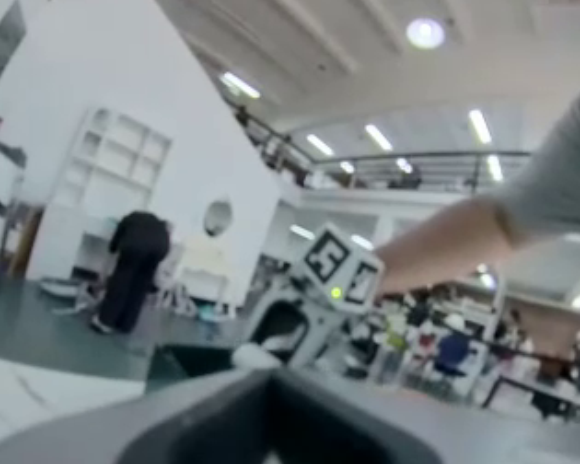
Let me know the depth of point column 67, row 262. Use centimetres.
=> Along the camera's viewing axis, point column 67, row 262 is 206.4cm out.
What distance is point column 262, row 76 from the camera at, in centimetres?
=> Point column 262, row 76 lies at roughly 757.4cm from the camera.
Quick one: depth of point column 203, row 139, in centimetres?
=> Point column 203, row 139 lies at roughly 328.7cm from the camera.
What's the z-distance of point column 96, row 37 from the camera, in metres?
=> Point column 96, row 37 has a depth from the camera of 2.242m.
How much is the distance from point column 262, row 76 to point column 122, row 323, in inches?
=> The direct distance between point column 262, row 76 and point column 122, row 323 works out to 308.7in.
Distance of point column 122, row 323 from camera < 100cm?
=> no
